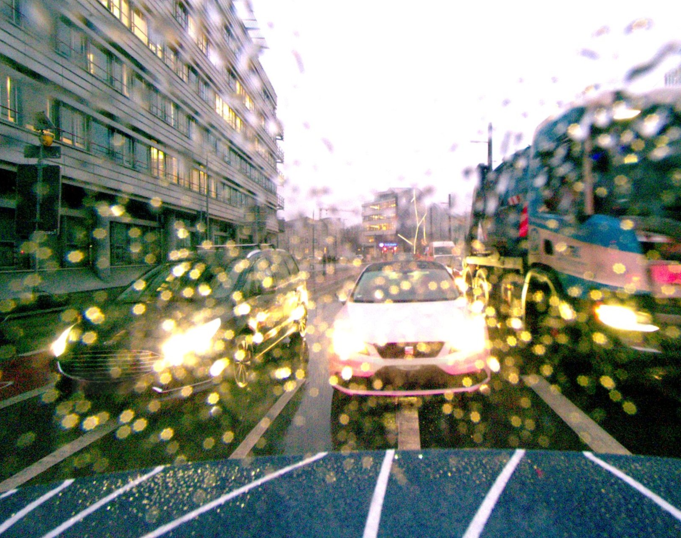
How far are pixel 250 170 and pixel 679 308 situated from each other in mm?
37673

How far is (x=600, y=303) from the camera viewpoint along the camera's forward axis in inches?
131

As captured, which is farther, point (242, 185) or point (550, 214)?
point (242, 185)

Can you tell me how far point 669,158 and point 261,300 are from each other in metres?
5.78

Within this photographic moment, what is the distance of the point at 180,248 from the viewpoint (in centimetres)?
2707

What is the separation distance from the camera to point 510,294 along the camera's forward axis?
592 cm

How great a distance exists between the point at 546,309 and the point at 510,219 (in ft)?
8.83

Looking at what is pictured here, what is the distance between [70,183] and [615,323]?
18.3 metres

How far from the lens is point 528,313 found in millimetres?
5217

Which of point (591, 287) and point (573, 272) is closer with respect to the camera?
point (591, 287)

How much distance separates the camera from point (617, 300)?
323 cm

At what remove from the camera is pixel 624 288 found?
3.23 m

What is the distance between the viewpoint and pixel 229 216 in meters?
32.2

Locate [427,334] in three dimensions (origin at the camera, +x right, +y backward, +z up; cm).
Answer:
(92, -391, -68)

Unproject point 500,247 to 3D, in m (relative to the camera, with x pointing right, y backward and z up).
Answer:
(2.92, -6.63, 0.39)

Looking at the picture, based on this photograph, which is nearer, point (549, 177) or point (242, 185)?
point (549, 177)

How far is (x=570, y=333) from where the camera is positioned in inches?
146

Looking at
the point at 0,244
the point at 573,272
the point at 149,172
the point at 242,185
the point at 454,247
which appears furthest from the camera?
the point at 242,185

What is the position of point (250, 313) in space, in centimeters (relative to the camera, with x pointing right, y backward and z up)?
(-112, -524, -58)

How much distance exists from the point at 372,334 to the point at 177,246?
75.7 ft

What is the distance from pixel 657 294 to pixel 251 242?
137ft

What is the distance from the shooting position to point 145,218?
22.9 m

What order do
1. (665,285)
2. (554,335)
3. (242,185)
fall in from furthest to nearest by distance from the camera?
1. (242,185)
2. (554,335)
3. (665,285)
